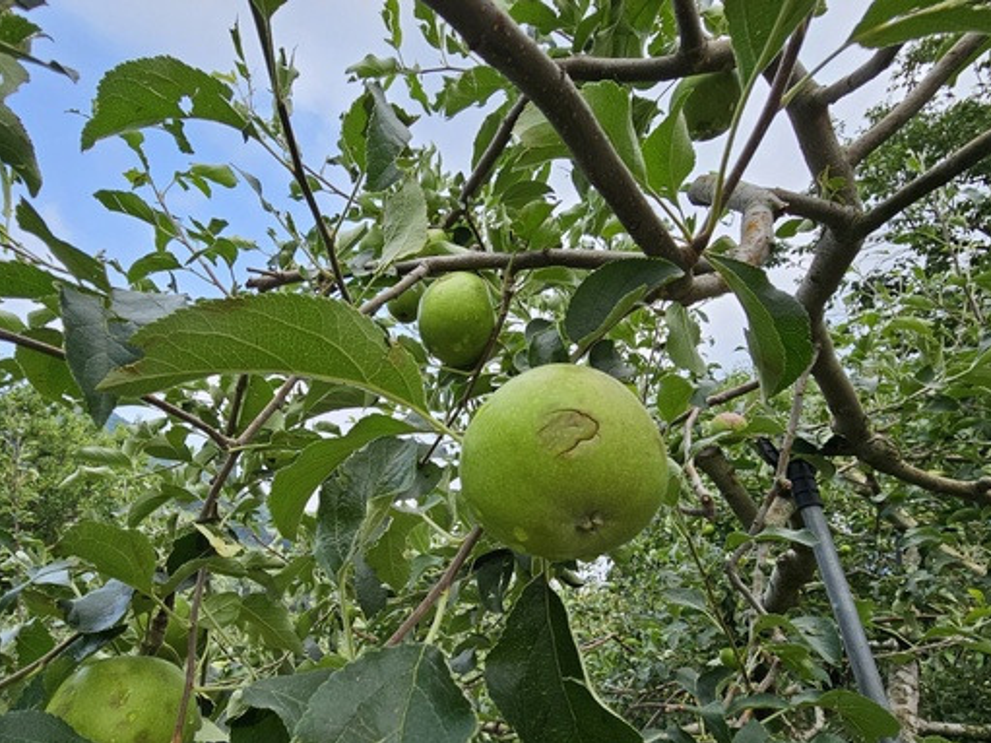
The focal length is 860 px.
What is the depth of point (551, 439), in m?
0.241
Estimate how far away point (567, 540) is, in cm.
24.8
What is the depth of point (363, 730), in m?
0.223
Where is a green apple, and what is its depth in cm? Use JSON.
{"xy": [563, 462], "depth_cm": 23.9}
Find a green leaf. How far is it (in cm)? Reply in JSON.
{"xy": [270, 348], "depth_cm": 24.7}
